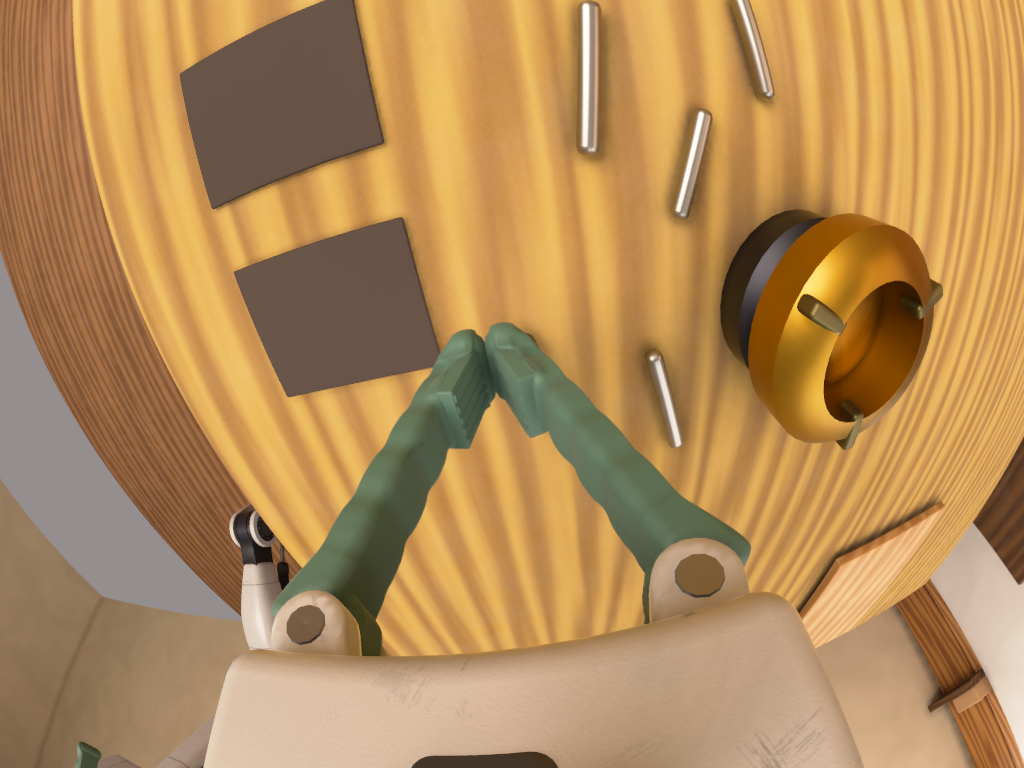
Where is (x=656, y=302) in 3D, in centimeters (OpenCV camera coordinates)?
(8.5, -4.8, 23.6)

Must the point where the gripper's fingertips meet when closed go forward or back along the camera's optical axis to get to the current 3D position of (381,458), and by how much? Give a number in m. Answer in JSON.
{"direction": "back", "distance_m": 0.062}

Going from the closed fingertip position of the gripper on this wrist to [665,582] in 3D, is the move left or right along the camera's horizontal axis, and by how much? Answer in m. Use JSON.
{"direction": "right", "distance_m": 0.036}

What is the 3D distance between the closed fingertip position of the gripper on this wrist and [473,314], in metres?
0.065

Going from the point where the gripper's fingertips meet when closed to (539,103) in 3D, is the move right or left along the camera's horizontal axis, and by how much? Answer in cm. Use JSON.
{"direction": "right", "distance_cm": 2.3}

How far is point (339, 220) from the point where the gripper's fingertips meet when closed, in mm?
115

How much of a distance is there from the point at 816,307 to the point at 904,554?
71.5 cm

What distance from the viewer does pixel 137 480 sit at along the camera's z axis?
1.418 metres

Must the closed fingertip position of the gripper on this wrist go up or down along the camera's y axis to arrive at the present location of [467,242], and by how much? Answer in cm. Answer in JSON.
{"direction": "up", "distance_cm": 6.4}

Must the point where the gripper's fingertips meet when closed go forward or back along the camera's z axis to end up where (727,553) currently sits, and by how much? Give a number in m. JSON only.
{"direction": "back", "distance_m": 0.110}

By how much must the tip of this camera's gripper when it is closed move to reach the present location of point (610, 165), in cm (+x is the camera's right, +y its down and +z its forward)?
(6.0, -10.3, 1.8)

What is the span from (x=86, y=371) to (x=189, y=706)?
6.938ft

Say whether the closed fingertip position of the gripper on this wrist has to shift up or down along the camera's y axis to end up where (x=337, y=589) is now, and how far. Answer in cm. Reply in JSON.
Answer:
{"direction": "down", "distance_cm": 5.6}

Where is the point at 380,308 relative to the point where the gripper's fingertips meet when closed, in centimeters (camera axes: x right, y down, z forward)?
(-6.4, -3.2, 4.8)

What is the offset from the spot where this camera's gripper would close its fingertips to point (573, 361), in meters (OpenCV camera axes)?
(0.047, -0.003, 0.077)

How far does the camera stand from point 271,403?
0.255 meters

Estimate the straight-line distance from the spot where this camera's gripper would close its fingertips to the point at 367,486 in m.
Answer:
0.085

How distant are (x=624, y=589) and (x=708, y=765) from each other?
0.420 m

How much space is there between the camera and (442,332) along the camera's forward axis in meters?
0.238

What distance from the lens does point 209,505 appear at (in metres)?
1.501
